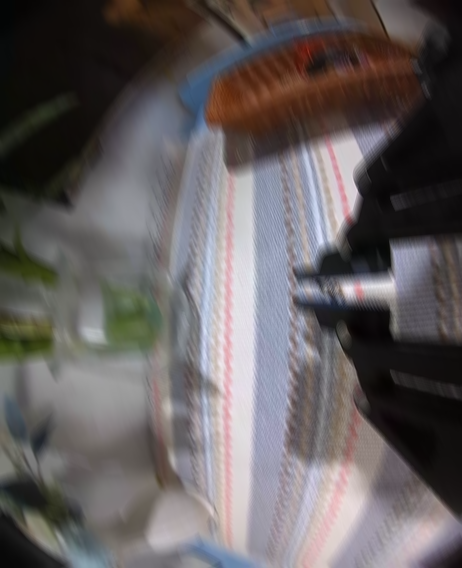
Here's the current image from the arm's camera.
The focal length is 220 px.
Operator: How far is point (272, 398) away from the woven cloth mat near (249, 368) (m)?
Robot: 0.037 metres
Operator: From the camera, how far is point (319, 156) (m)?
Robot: 0.190 metres
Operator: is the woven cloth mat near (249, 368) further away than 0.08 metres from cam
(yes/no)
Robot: yes
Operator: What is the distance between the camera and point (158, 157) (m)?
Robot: 0.331 metres
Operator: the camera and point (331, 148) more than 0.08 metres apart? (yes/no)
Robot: yes
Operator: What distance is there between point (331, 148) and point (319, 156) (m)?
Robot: 0.018 metres
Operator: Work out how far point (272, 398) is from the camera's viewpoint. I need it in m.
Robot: 0.179 metres
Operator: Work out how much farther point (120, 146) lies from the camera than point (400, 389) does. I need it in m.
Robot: 0.209 metres
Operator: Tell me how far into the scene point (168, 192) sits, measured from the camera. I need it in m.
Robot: 0.331 metres
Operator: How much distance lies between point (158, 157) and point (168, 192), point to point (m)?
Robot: 0.088 metres
